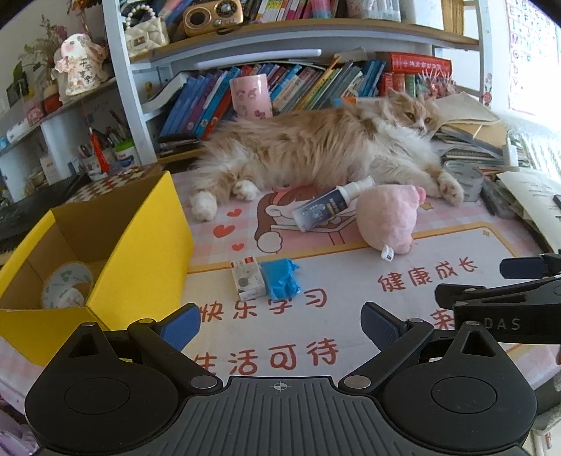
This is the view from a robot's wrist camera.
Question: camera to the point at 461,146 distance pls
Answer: 40.5 cm.

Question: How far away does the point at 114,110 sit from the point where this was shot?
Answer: 70.7 cm.

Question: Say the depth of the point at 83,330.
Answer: 7.3 cm.

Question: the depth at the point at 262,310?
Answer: 25.9 cm.

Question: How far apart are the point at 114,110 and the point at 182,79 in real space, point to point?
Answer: 39.9 cm.

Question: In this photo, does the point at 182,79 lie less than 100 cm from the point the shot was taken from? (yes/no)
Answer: Yes.

